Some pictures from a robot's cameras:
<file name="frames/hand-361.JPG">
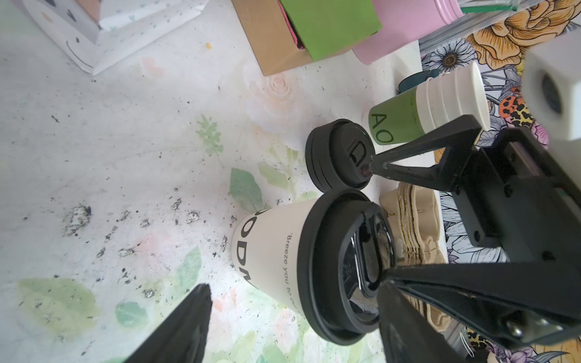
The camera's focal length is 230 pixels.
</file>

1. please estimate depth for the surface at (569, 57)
The camera is 3.3in from the surface at (569, 57).
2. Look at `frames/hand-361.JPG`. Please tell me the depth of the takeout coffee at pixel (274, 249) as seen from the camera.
6.2in or so.
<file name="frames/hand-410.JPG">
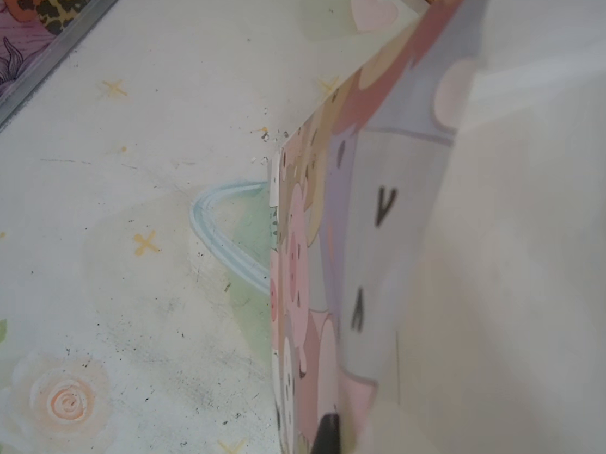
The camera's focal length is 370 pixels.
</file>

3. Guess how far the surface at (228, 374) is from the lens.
I'd estimate 13.0in.
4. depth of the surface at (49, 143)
Close to 13.7in.
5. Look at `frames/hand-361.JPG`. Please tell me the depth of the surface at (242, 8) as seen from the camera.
It's about 9.3in away.
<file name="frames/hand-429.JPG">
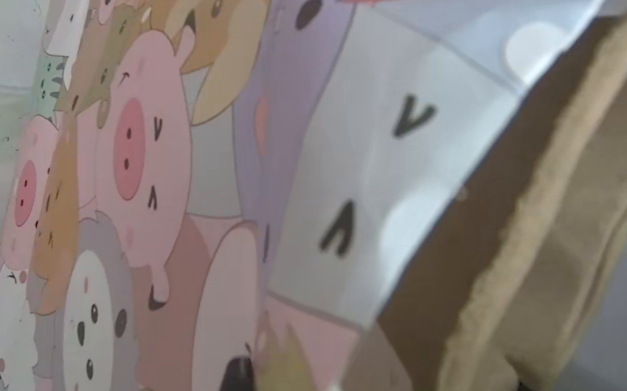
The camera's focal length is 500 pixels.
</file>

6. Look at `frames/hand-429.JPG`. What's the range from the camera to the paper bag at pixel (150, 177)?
Roughly 5.8in.
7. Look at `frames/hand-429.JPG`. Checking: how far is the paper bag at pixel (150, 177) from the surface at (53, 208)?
About 3.6in, straight-line.
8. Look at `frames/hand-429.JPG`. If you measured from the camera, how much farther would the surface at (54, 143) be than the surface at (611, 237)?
My estimate is 2.7in.
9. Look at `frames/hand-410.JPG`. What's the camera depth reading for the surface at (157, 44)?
Roughly 14.2in from the viewpoint.
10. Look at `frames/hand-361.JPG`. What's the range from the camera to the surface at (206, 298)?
Approximately 3.7in.
